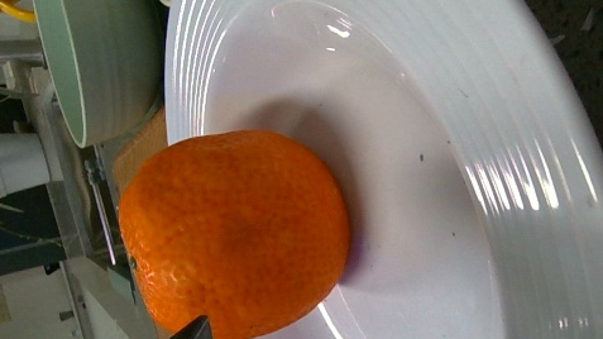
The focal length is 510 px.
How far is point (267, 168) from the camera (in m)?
0.15
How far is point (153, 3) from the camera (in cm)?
27.6
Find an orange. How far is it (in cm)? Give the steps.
Location: (234, 216)
Edge pixels: (135, 267), (342, 197)
Size in the image = sqrt((342 - 135)^2 + (267 - 197)^2) = 219 px
Physical size ≈ 6.4 cm
Distance = focal length * physical size / size in the image = 510 * 6.4 / 219 = 14.9 cm
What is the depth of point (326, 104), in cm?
15.8
